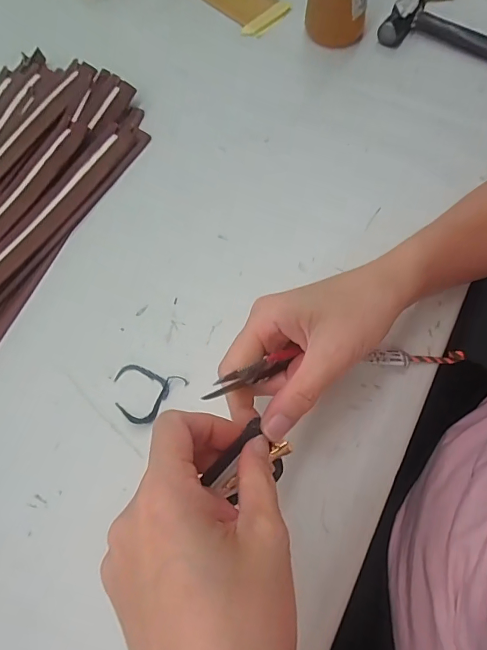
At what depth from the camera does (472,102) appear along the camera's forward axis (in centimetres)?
42.9

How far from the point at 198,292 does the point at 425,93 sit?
0.323 m

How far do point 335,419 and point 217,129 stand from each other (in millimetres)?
312

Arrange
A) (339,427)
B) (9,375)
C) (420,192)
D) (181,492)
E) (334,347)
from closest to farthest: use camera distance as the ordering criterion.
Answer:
1. (181,492)
2. (334,347)
3. (339,427)
4. (9,375)
5. (420,192)

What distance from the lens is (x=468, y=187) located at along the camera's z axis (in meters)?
0.384

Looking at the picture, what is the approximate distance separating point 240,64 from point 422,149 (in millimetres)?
220

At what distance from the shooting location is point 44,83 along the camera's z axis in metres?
0.446

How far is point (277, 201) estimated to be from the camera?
0.389 m

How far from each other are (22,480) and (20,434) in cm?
3.3

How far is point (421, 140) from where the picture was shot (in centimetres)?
41.3

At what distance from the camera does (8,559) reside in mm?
296

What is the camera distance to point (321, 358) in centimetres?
23.6

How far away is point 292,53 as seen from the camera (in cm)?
46.7

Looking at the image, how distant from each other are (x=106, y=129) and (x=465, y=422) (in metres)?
0.457

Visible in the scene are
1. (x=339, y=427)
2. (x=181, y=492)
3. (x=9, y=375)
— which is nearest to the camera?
(x=181, y=492)

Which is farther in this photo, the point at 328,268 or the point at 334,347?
the point at 328,268

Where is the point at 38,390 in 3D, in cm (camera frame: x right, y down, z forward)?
(-15.7, 5.0, 34.2)

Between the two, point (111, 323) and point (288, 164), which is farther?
point (288, 164)

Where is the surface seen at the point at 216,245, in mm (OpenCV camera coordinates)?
(-22, -70, 380)

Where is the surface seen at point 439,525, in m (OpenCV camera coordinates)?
(0.166, 0.169, 0.351)

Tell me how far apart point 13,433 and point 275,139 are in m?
0.345

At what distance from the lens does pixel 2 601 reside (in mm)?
287

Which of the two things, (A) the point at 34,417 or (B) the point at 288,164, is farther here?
(B) the point at 288,164
